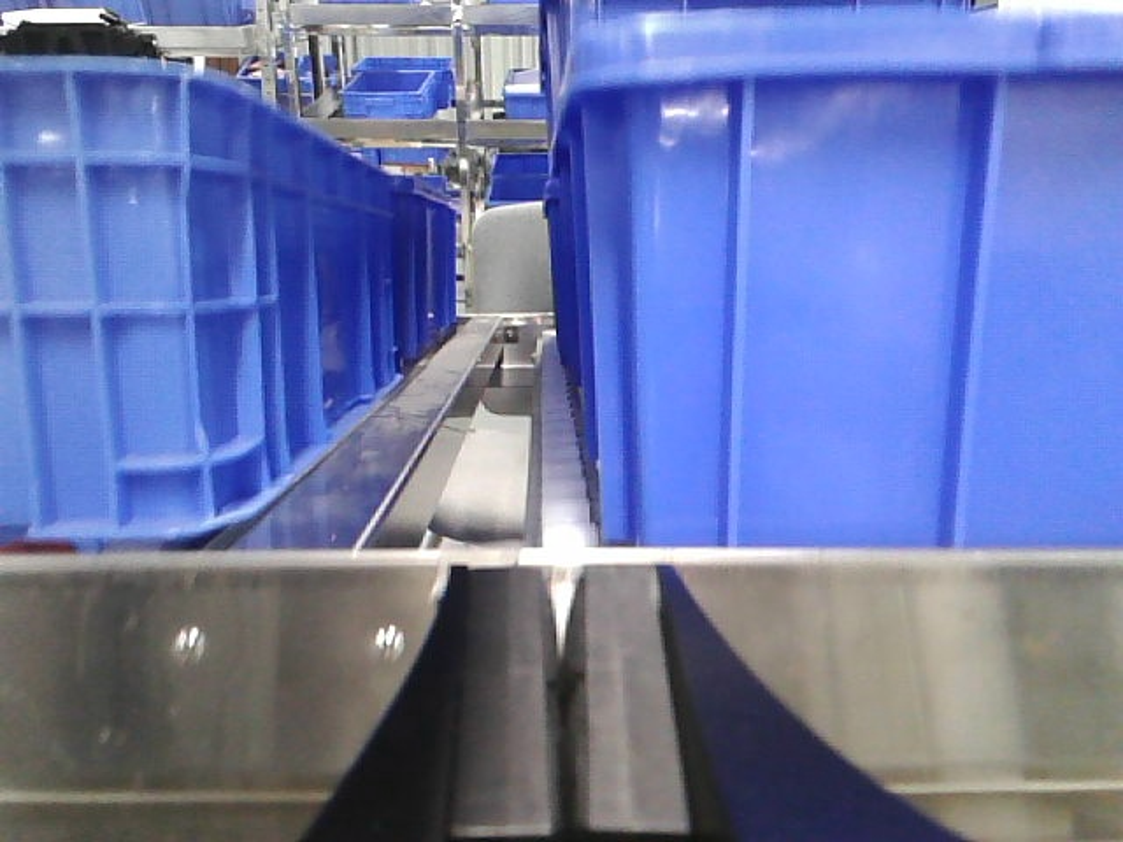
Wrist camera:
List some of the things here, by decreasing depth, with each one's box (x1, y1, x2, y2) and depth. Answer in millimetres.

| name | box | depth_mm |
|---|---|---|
| blue plastic bin | [393, 177, 456, 365] | 827 |
| blue plastic bin | [0, 58, 395, 542] | 301 |
| blue plastic bin | [554, 11, 1123, 547] | 256 |

